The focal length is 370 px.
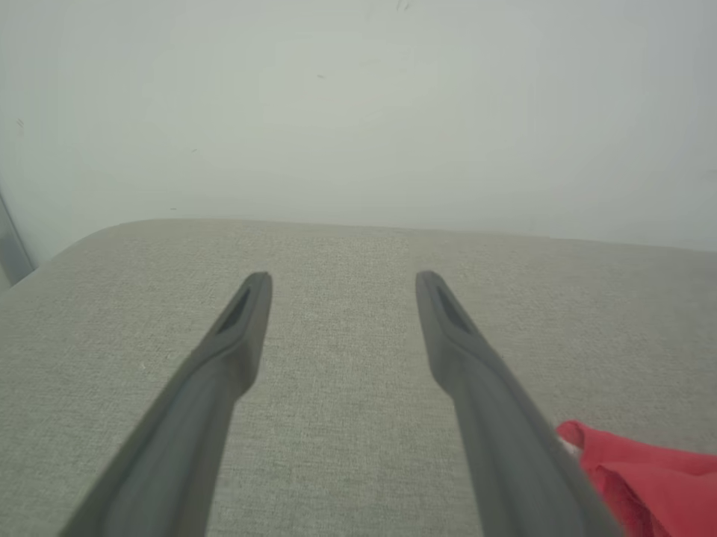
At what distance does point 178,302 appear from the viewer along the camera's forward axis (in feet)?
1.05

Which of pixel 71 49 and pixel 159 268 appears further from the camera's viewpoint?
pixel 71 49

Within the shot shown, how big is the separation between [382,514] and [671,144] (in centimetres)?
67.7

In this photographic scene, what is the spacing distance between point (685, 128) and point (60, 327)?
827 millimetres

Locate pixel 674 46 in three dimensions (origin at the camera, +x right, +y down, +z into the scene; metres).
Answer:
(0.442, -0.311, 0.478)

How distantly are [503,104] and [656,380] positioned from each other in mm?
426

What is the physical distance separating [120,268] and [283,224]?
0.615ft

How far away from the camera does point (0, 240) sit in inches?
26.71

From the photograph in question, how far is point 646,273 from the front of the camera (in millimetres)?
389

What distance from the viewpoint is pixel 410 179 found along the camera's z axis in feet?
1.98

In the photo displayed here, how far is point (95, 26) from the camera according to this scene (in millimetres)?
506

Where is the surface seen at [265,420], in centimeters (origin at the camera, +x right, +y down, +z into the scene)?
(-5.8, 9.4, 22.8)

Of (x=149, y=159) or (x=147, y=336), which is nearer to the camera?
(x=147, y=336)

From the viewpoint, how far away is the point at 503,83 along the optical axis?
517 millimetres

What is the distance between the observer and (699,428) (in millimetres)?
229

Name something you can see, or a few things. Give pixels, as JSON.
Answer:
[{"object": "garment", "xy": [702, 485]}]

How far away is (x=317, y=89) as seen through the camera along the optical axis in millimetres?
536

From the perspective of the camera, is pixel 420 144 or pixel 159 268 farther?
pixel 420 144
